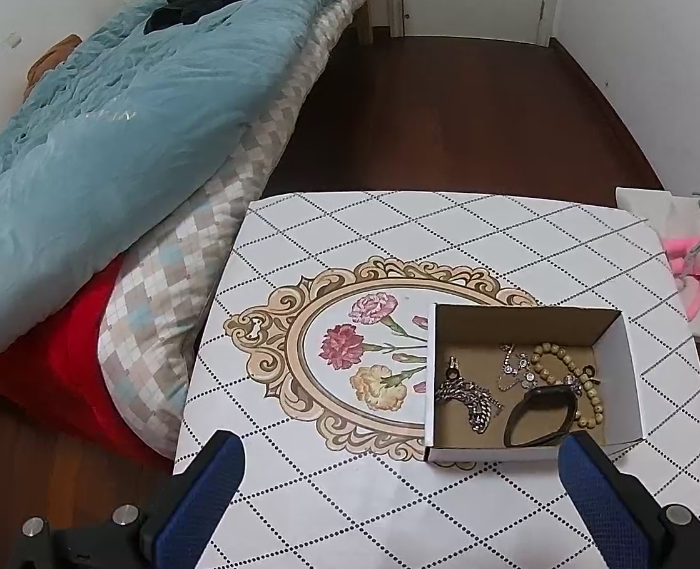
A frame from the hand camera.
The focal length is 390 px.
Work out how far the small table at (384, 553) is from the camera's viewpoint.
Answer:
The small table at (384, 553) lies at roughly 264mm from the camera.
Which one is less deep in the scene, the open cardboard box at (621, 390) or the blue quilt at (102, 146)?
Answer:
Of the two, the open cardboard box at (621, 390) and the blue quilt at (102, 146), the one nearest the camera is the open cardboard box.
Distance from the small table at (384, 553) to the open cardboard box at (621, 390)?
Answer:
The distance of the open cardboard box at (621, 390) from the small table at (384, 553) is about 251mm.
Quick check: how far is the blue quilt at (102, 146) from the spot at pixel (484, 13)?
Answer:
The blue quilt at (102, 146) and the spot at pixel (484, 13) sit about 2177mm from each other.
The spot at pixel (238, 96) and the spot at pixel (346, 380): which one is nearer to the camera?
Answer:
Checking the spot at pixel (238, 96) against the spot at pixel (346, 380), the one with less depth is the spot at pixel (346, 380).
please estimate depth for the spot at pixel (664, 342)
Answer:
From where the picture was taken, the spot at pixel (664, 342) is about 320mm away.
